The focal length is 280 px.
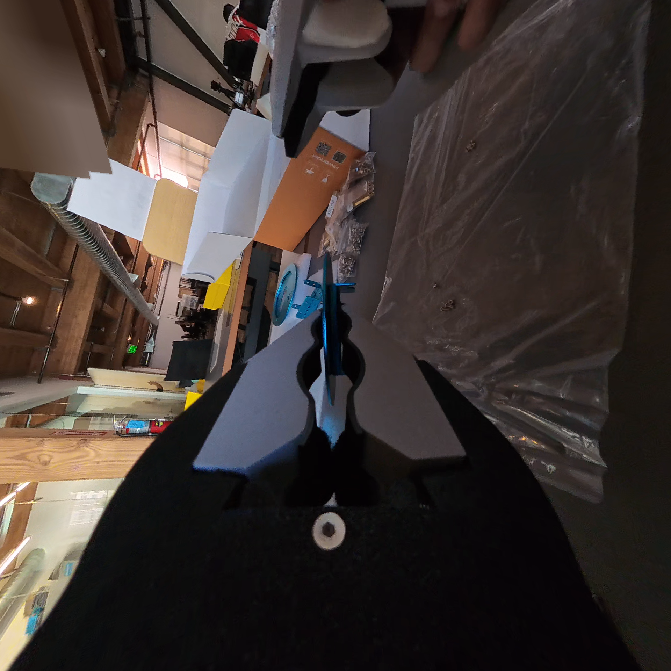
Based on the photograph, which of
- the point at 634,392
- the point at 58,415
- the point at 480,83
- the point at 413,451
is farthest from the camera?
the point at 58,415

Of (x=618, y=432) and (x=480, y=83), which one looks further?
(x=480, y=83)

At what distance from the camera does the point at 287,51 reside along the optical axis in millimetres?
148

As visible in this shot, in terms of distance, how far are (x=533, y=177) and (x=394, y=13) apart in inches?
5.22

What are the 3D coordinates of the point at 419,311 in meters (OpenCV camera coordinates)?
(0.072, -0.020, 0.239)

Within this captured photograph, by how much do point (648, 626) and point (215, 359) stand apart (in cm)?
158.7

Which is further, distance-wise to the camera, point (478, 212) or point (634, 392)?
point (478, 212)

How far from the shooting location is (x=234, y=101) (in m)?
4.164

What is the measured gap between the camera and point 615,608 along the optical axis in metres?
0.113

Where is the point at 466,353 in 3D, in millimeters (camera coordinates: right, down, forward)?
(90, 12, 193)

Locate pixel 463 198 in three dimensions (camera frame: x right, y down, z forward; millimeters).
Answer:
(101, -108, 221)

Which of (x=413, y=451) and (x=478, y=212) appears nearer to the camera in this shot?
(x=413, y=451)

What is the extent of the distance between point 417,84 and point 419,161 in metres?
0.107

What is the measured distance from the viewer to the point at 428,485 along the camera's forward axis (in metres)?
0.061

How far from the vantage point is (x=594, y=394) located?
0.131 m

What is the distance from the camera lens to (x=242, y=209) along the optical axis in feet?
2.361

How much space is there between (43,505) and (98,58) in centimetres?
711.7

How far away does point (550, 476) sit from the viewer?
0.139m

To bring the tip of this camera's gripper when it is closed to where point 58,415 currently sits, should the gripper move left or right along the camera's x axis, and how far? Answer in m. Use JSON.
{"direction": "left", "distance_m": 3.810}

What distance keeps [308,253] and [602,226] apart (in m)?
0.434

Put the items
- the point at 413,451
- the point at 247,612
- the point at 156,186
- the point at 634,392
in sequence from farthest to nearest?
the point at 156,186
the point at 634,392
the point at 413,451
the point at 247,612

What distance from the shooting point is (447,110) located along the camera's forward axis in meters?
0.256

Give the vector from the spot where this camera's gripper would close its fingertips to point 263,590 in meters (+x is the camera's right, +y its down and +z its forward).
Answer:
(-0.011, 0.053, -0.110)

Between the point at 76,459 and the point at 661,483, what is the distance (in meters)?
2.758

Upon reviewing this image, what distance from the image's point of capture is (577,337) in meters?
0.140

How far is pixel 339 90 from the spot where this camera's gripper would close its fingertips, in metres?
0.147

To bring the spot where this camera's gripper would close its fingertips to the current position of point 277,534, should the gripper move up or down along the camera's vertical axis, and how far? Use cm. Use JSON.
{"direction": "down", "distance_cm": 4.9}
